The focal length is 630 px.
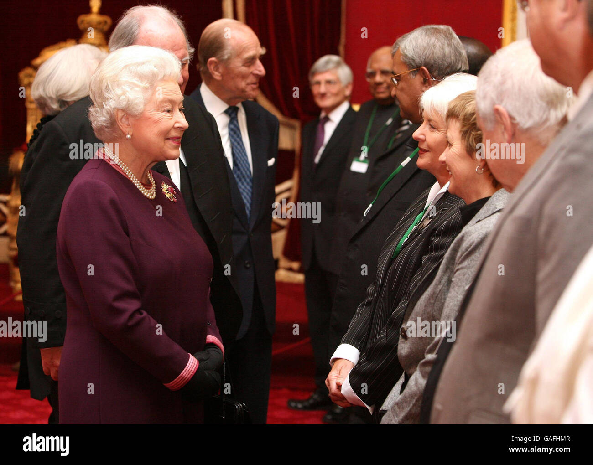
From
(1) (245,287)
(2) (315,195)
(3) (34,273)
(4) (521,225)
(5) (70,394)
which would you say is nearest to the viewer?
(4) (521,225)

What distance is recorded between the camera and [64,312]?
2113mm

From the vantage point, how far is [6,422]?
3467 mm

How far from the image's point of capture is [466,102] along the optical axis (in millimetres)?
1763

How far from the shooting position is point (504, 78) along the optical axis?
1243 mm

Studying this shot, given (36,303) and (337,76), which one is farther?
(337,76)

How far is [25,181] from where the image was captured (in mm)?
2193

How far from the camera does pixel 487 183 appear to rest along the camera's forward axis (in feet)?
5.46

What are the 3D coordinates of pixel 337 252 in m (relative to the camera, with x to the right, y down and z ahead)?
(0.26, 0.13, 3.97)

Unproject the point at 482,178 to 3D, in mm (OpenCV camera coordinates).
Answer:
(494, -145, 1670)

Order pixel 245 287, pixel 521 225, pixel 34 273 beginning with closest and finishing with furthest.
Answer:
pixel 521 225 < pixel 34 273 < pixel 245 287

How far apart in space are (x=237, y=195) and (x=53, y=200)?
0.93m

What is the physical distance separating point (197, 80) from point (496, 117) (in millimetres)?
5161

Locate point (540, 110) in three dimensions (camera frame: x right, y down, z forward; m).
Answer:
(0.47, -0.23, 1.21)

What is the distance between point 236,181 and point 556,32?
2058 mm

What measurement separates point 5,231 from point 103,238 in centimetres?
508

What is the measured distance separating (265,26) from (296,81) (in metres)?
0.60

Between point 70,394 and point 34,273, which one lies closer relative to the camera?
point 70,394

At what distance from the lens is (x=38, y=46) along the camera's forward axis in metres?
6.14

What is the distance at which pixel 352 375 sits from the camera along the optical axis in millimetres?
1948

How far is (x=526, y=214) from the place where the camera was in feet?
2.96

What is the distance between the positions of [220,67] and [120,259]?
1598 millimetres

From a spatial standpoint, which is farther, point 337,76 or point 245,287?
point 337,76
